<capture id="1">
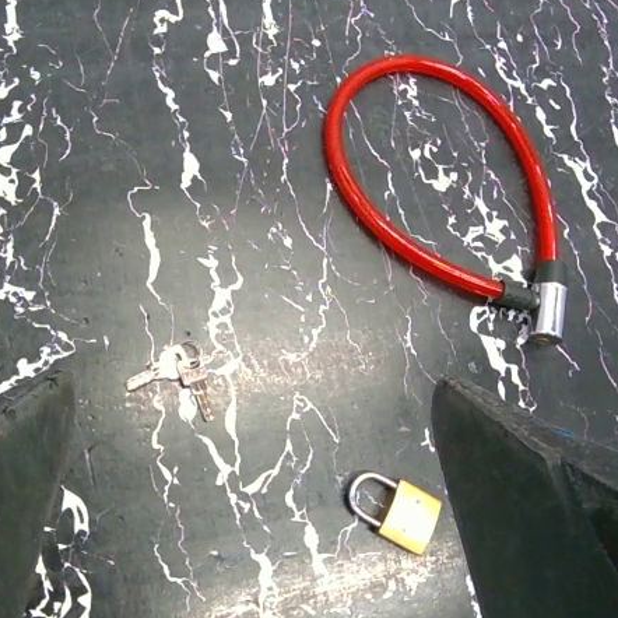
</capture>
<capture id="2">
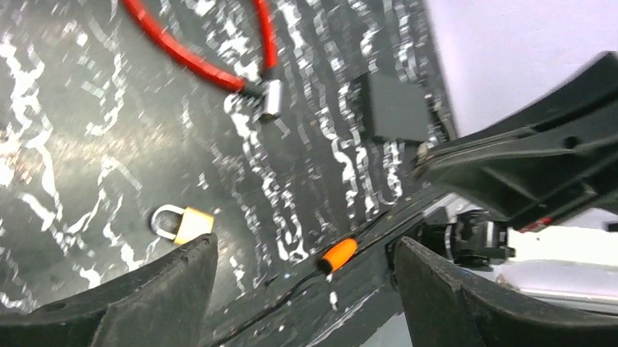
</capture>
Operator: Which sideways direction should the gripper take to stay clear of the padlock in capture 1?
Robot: Left.
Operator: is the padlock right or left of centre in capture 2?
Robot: Left.
